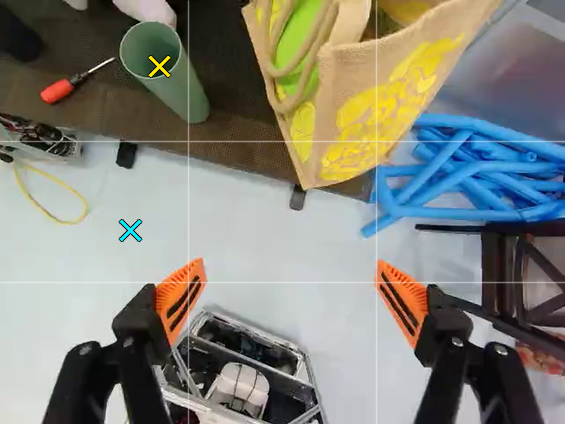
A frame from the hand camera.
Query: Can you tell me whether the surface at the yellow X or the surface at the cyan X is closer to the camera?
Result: surface at the yellow X
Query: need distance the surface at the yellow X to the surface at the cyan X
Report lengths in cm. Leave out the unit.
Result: 96.0
